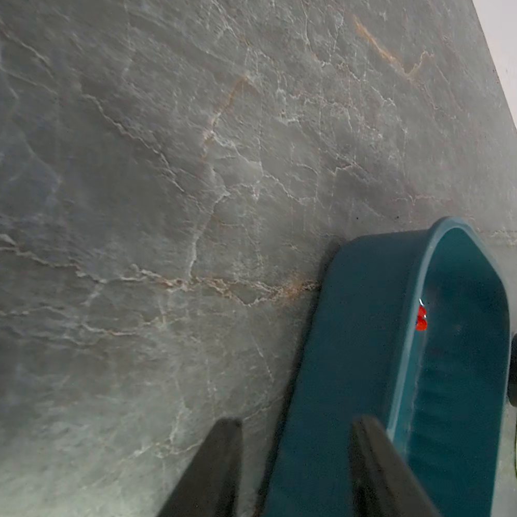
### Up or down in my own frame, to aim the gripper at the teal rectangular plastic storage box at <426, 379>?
Down.

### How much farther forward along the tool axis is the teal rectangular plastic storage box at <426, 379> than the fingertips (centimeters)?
14.1 cm.

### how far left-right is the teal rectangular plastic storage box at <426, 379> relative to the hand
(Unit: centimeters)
Right 11.0 cm.

